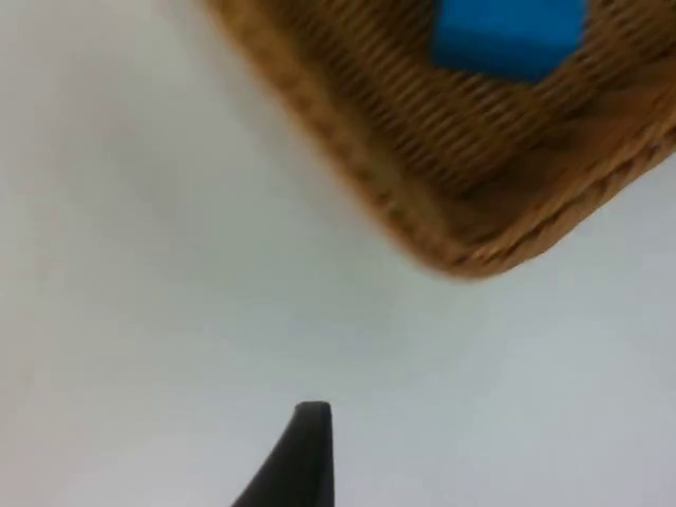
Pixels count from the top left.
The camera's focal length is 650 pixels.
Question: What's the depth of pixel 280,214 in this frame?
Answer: Roughly 12.0 inches

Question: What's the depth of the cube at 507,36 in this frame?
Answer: Roughly 9.3 inches

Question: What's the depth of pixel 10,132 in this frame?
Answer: Roughly 11.9 inches

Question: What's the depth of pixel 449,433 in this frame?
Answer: Roughly 12.1 inches

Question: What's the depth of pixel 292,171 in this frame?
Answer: Roughly 12.0 inches

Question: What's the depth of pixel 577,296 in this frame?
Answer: Roughly 12.1 inches

